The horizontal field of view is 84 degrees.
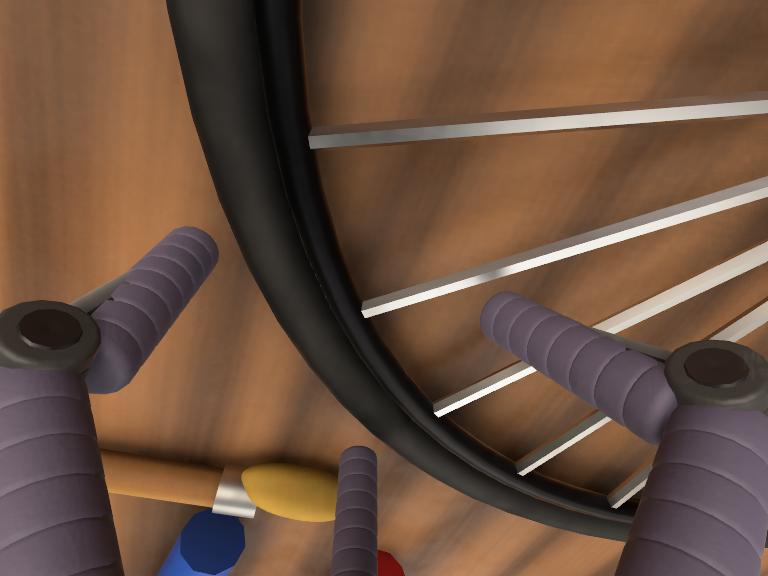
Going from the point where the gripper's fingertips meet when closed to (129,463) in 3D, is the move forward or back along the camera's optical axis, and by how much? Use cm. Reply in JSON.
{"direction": "forward", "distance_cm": 4.4}

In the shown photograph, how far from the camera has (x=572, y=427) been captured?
0.161m

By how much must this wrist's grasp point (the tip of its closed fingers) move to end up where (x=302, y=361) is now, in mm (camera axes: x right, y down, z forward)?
(-26, 11, 31)

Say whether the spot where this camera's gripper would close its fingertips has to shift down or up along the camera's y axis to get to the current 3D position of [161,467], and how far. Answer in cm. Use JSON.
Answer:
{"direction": "down", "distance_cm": 5.8}

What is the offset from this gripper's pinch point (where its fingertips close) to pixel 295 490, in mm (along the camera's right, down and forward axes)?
(-32, 68, 47)

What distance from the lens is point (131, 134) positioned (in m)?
0.115

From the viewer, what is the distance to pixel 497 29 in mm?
105

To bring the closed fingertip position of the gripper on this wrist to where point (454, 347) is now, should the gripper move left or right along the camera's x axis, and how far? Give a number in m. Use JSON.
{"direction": "right", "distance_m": 0.031}

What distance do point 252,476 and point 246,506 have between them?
0.040ft

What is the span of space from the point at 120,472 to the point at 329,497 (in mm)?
84

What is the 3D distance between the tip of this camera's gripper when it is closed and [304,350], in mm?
21

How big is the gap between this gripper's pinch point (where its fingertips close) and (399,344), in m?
0.030

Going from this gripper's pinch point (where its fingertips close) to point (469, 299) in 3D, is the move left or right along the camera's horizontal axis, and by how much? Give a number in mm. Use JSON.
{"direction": "right", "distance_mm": 35}

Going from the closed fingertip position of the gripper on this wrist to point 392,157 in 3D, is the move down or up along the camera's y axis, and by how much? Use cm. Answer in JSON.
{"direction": "up", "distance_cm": 5.4}

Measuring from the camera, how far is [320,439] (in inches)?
7.20

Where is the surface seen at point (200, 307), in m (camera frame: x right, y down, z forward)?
(-0.063, 0.007, 0.145)

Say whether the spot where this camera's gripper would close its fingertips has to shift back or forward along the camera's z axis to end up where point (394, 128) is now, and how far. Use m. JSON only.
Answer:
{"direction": "back", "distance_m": 0.031}

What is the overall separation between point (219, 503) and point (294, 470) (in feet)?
0.105

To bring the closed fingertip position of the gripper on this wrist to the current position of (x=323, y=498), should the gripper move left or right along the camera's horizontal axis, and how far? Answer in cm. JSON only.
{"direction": "left", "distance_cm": 2.1}

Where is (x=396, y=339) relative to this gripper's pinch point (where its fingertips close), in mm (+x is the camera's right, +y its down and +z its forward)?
(10, 2, 27)
